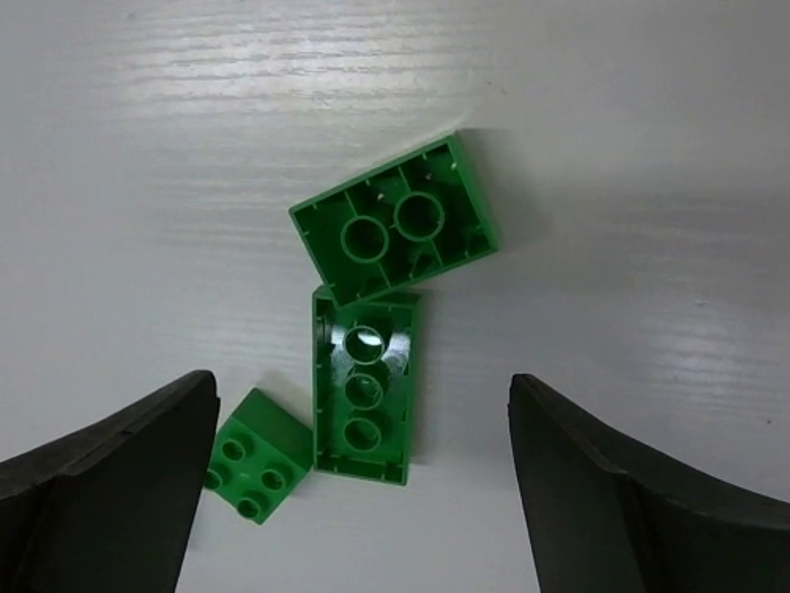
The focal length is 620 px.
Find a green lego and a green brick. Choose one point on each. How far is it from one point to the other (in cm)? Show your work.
Green lego: at (260, 461), depth ≈ 20.1 cm
Green brick: at (410, 218), depth ≈ 16.2 cm
Gap across the image ≈ 8.7 cm
Depth gap = 20.1 - 16.2 = 3.9 cm
Total distance = √(gap across the image² + depth gap²) = √(8.7² + 3.9²) = 9.5 cm
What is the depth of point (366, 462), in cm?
20.6
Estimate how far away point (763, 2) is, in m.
0.145
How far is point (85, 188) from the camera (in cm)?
20.0
